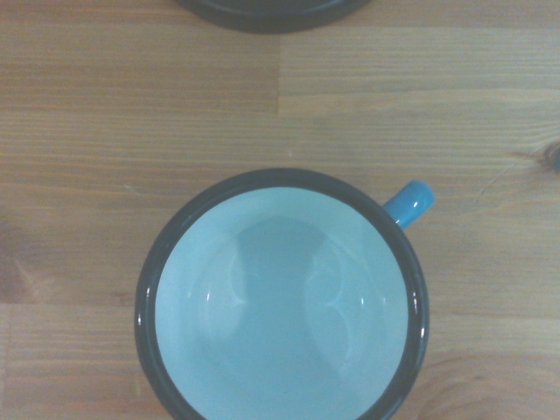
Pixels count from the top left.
What's the depth to the spot at pixel (42,376)?
[1] 9.6 in
[2] 16.5 in
[3] 5.6 in
[4] 3.2 in
1
Between the spot at pixel (1,295) and the spot at pixel (73,16), how far is it?
[1] 0.8 in
[2] 5.5 in
[3] 2.9 in
[4] 1.5 in
2
Work out how far the spot at pixel (397,101) is from the spot at pixel (42,376).
[1] 5.0 in
[2] 8.2 in
2
Work out how far the spot at pixel (525,362) is from the camera's viewpoint.
[1] 4.7 in
[2] 9.3 in
2
